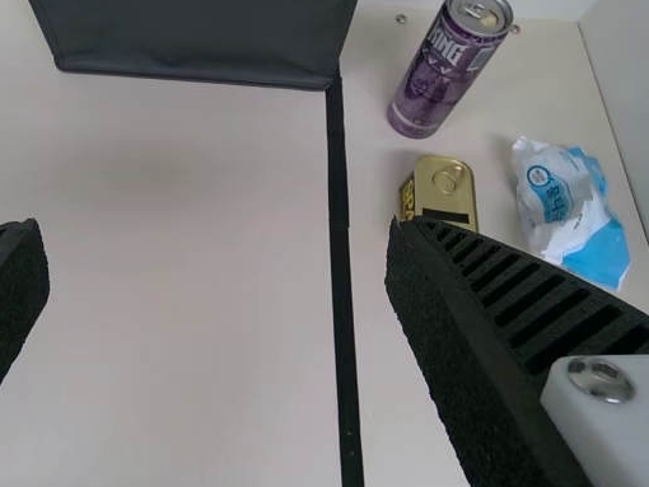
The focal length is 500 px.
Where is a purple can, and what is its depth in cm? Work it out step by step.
Location: (471, 26)
Edge pixels: (422, 44), (474, 81)
Size in pixels = sqrt((474 - 422)**2 + (81 - 44)**2) = 64 px
Real size ~ 5.5 cm
Depth = focal length * real size / size in pixels = 500 * 5.5 / 64 = 43.0 cm
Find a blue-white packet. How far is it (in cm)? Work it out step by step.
Location: (570, 226)
Edge pixels: (520, 223), (606, 206)
Size in pixels = sqrt((606 - 520)**2 + (223 - 206)**2) = 88 px
Real size ~ 7.4 cm
Depth = focal length * real size / size in pixels = 500 * 7.4 / 88 = 42.0 cm
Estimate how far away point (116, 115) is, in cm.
50.6
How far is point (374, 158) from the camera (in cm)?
50.6
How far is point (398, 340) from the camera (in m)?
0.430
